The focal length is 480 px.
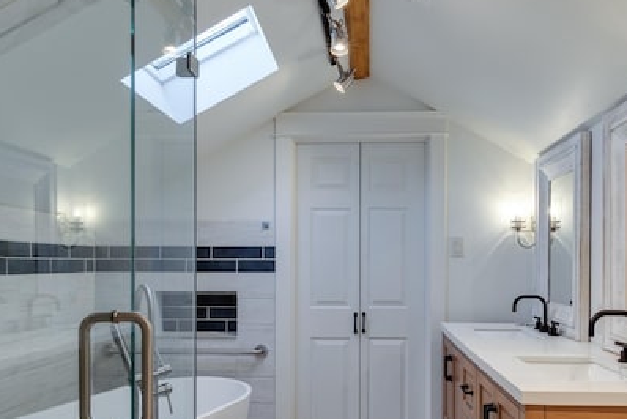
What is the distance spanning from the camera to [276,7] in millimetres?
2115

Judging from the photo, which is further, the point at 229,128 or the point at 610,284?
the point at 229,128

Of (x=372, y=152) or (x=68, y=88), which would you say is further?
(x=372, y=152)

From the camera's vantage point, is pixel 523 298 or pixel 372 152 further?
pixel 372 152

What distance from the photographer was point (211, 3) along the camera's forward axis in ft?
6.40

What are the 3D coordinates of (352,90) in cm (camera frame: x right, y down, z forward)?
(26, -76, 314)

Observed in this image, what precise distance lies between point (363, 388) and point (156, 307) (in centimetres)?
190

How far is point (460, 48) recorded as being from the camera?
7.07ft

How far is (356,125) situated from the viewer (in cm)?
306

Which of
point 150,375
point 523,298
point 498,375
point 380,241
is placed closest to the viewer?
point 150,375

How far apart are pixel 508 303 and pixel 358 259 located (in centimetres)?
99

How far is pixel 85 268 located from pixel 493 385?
1456mm

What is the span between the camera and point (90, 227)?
1728 mm

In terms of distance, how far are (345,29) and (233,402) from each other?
1.87 metres

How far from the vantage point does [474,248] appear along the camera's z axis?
2.86 meters

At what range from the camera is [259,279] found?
9.96 feet

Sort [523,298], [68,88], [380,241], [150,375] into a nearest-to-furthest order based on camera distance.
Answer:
[150,375]
[68,88]
[523,298]
[380,241]

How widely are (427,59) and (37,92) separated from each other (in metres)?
1.68

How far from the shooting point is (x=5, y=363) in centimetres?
165

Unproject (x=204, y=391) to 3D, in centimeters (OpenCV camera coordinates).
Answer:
(-62, 106, 277)

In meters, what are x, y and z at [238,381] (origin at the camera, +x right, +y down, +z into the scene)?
(-0.42, 1.00, 2.74)

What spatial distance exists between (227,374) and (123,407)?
1.75 meters

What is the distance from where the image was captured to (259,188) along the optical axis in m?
3.10
